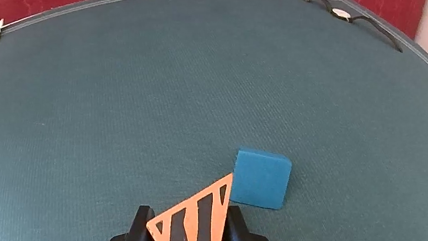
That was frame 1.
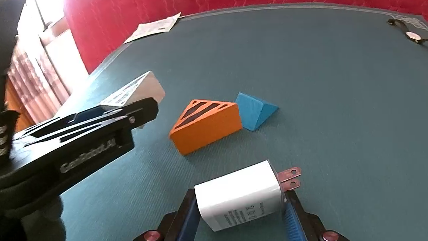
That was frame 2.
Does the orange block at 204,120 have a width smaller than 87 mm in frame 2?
yep
